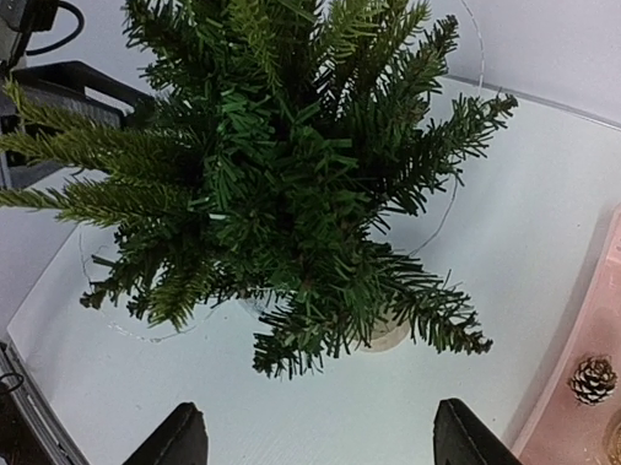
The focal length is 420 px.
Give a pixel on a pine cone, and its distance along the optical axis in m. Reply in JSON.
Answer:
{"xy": [592, 379], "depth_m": 0.288}

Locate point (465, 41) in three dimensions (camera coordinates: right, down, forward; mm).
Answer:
(211, -260, 508)

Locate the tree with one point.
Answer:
(282,136)

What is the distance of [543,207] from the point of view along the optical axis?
41.8 cm

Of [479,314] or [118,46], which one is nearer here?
[479,314]

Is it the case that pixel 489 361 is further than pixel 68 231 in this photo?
No

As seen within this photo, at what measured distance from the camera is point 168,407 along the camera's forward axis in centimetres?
43.9

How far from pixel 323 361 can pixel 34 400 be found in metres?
0.441

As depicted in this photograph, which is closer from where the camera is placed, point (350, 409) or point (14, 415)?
point (350, 409)

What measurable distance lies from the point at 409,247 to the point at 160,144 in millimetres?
340

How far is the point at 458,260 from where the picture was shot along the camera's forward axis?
0.424 m

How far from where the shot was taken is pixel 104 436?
0.443 m

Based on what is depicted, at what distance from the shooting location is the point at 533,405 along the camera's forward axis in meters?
0.329

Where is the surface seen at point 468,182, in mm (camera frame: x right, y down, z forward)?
(183, -57, 465)

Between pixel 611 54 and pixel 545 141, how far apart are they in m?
0.141

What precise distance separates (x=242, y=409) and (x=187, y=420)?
0.363m

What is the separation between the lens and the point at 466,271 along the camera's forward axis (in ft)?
1.361

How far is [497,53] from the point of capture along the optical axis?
0.492 metres

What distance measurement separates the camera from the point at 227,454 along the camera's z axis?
39.3 centimetres
